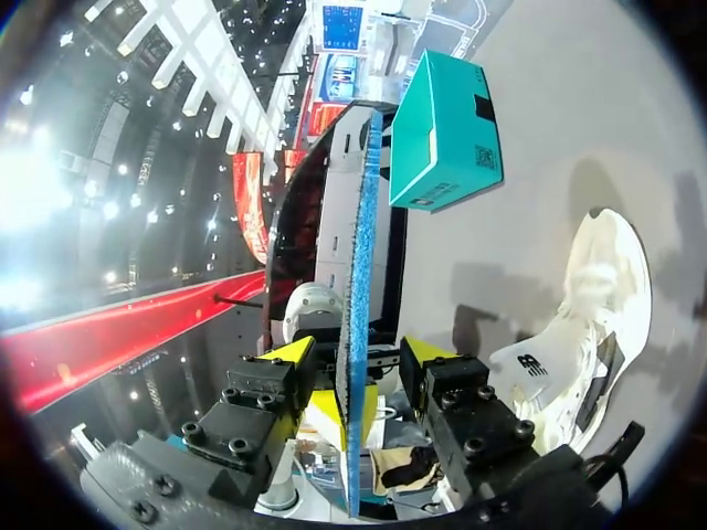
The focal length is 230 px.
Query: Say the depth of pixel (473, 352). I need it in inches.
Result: I'd estimate 15.9 inches.
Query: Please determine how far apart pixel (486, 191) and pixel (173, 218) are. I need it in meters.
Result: Close to 5.766 meters.
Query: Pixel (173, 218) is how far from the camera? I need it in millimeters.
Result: Approximately 4044 millimeters.
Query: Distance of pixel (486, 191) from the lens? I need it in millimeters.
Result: Somewhere near 407 millimeters.
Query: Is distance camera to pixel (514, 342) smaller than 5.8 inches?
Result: no
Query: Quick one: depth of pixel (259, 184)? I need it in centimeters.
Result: Somewhere near 544.9 centimeters.
